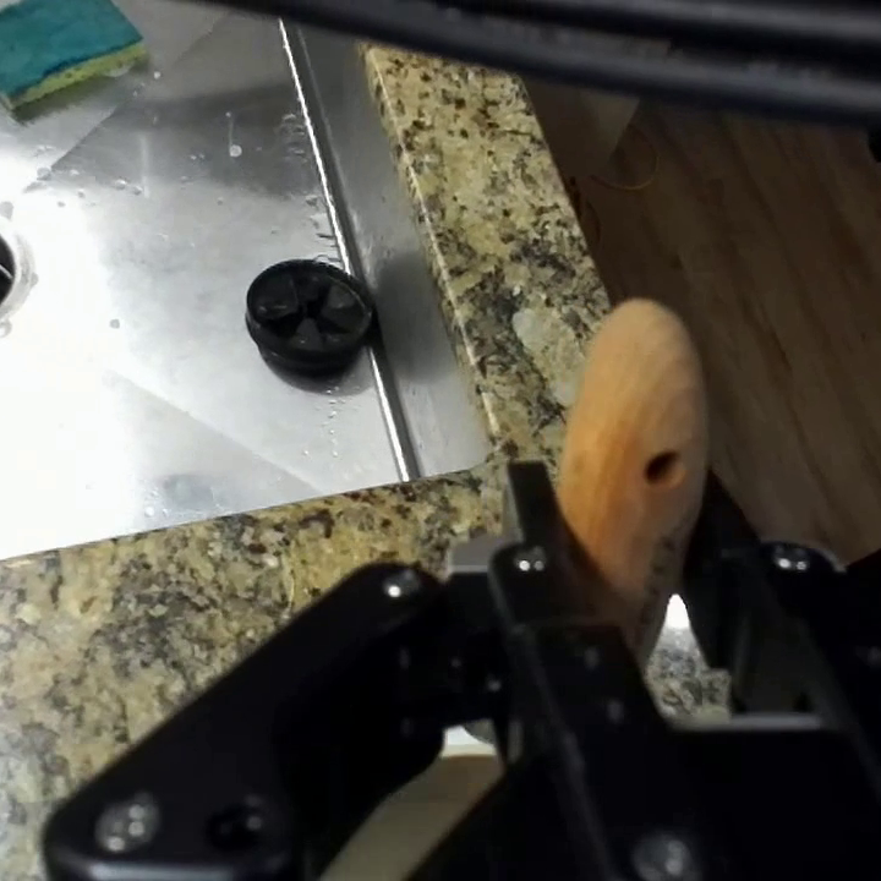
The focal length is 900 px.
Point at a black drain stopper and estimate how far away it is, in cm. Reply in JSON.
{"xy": [310, 308], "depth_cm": 60.8}
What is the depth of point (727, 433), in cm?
153.1
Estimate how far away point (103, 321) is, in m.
0.603
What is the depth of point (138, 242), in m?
0.632
